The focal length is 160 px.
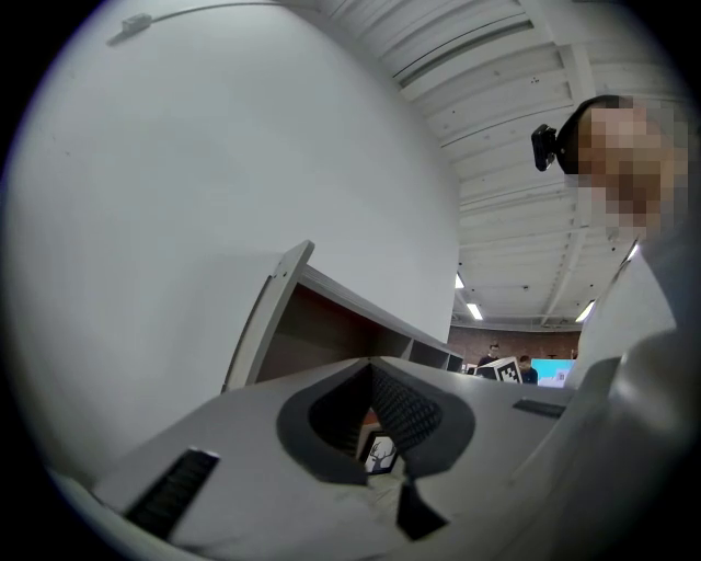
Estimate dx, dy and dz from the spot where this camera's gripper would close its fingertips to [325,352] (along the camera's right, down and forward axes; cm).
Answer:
(-8.7, 13.5, 27.9)

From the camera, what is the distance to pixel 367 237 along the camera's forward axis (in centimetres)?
50.7

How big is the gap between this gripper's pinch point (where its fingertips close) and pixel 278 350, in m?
0.28

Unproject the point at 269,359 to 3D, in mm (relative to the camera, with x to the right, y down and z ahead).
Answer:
(-180, 171, 297)

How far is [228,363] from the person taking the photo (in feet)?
0.82

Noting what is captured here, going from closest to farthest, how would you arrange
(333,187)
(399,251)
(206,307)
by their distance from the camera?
(206,307)
(333,187)
(399,251)

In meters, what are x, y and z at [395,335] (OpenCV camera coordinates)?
(0.100, 0.152, 0.408)

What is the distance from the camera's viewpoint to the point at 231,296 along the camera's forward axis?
0.879ft

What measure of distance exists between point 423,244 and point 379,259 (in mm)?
331

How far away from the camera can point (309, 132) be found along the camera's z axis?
37.6 cm

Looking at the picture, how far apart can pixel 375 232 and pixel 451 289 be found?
77.0 centimetres

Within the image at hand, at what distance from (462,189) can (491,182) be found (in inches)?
11.57

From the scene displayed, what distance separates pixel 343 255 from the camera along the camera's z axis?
0.45 m

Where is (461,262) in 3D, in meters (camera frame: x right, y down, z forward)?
(1.737, -0.250, 2.479)

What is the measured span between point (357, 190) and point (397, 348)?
47.9 cm

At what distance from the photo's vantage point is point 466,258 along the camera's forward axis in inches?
92.26

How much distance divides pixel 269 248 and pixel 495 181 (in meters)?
1.91

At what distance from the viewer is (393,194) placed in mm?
615

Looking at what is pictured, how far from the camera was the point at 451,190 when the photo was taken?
45.73 inches

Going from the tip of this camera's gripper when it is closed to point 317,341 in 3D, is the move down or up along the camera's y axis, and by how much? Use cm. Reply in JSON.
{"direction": "down", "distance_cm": 10.1}

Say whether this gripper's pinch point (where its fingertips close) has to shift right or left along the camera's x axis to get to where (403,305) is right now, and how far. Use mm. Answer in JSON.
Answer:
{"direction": "right", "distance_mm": 172}

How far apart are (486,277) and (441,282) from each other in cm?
250.5

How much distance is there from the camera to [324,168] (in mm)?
410

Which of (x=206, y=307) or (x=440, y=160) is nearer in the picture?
(x=206, y=307)

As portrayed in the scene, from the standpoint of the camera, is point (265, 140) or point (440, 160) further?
point (440, 160)

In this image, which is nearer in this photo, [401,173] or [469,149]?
[401,173]

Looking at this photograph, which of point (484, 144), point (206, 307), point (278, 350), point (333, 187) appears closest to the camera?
point (206, 307)
